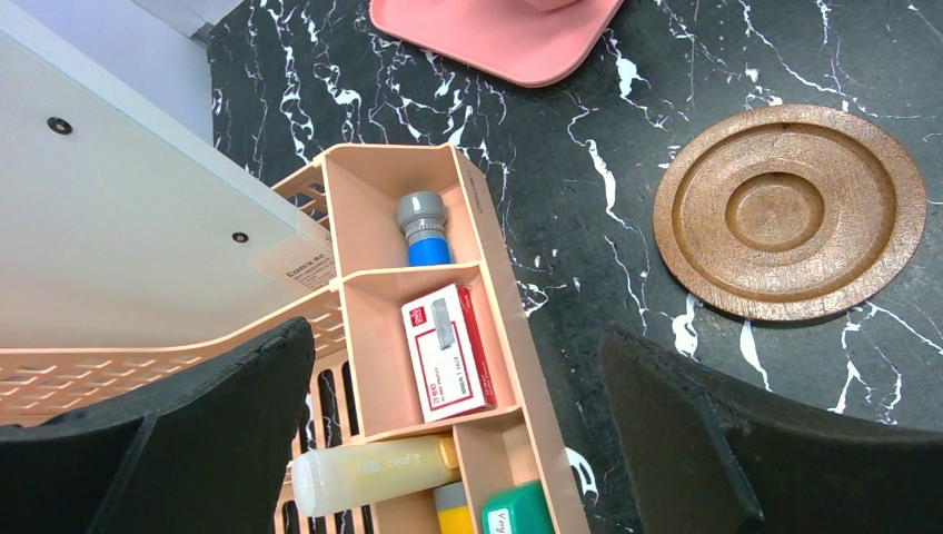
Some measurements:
**Question:** For alignment with the gripper, which side of the frame should the peach desk organizer near (53, 378) be shifted toward?
**Answer:** right

**Question:** quick one: does the peach desk organizer near (53, 378) move right or left to get to the small box near (446, 350)?
**Answer:** right

**Question:** If the gripper wants to line up with the ringed coaster near (791, 199), which way should it move laterally?
**Answer:** right

**Question:** Toward the ringed coaster near (791, 199) in the image: is the small box near (446, 350) moved up or down?
**Answer:** up

